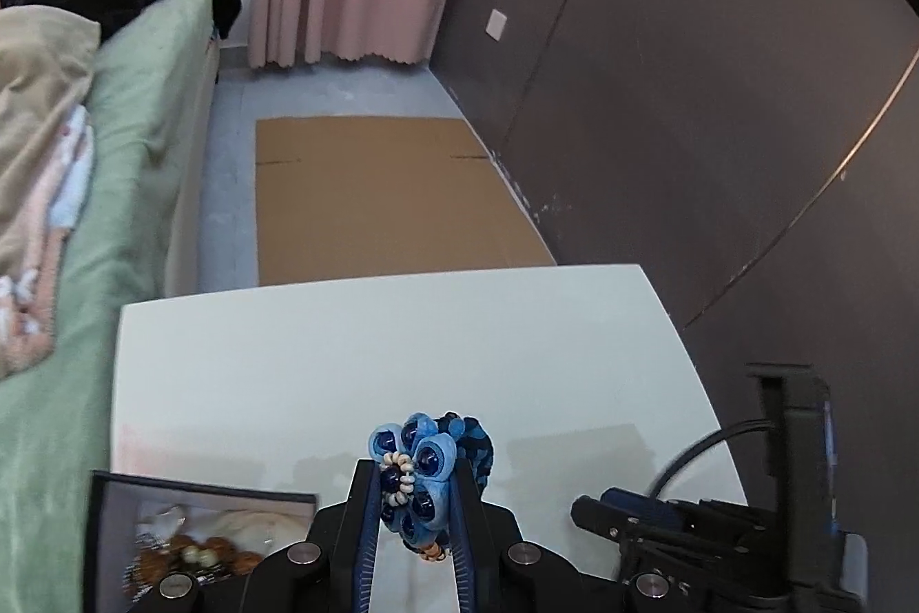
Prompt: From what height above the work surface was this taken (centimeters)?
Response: About 23.0 cm

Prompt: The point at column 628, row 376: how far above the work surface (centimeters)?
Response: About 0.0 cm

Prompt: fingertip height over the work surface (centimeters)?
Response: About 10.1 cm

